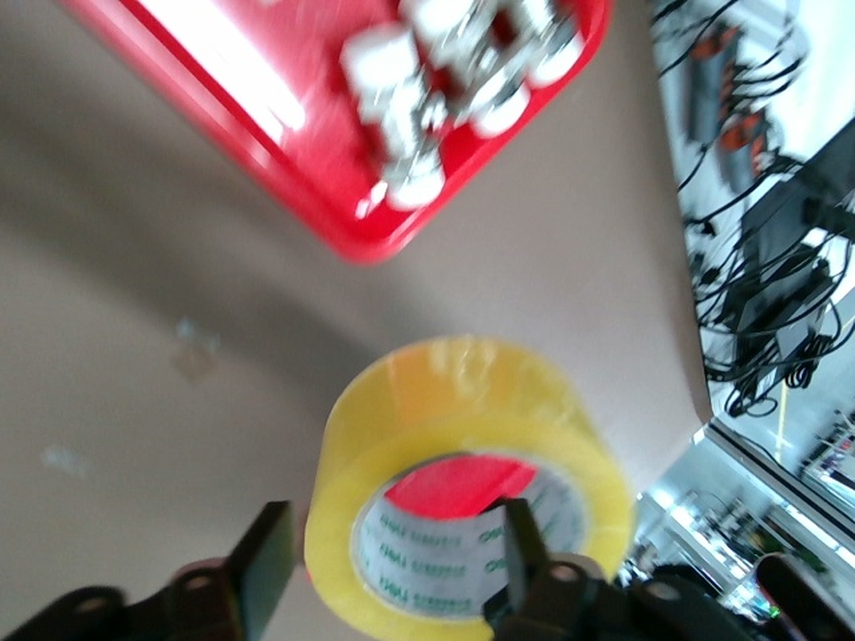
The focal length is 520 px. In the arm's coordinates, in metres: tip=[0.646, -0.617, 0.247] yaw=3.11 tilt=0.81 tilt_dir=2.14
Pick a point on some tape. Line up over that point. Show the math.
Tape: at (454, 401)
Where the gripper would land: (382, 493)
Error right in the picture: about 0.028 m
Error up in the picture: about 0.029 m
Picture right, in the arm's axes = (cos(yaw), sin(yaw)) = (cos(3.11), sin(3.11)) = (-1.000, 0.032)
Picture up, in the arm's axes = (-sin(yaw), cos(yaw)) = (-0.032, -1.000)
Move = error right * picture right + error up * picture up = 0.028 * (-1.000, 0.032) + 0.029 * (-0.032, -1.000) = (-0.029, -0.028) m
Goal = tip + move = (0.646, -0.617) + (-0.029, -0.028) = (0.617, -0.645) m
Distance to move = sqrt((-0.029)^2 + (-0.028)^2) = 0.040 m
Lined up to begin with (within 0.02 m)? 0.040 >= 0.02, so no
